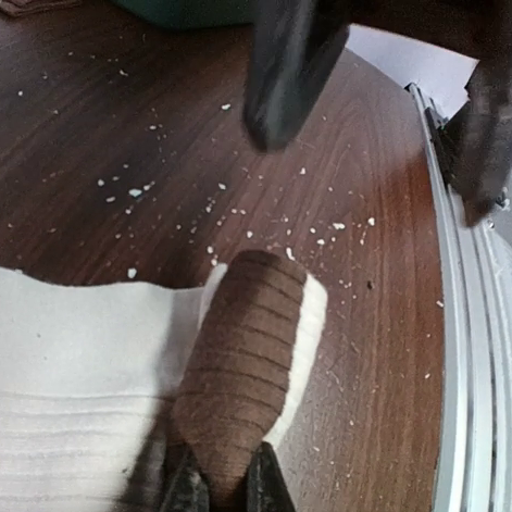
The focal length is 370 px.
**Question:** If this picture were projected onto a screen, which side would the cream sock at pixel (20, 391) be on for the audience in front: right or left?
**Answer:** left

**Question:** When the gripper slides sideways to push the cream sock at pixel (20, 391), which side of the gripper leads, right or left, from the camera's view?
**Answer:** left

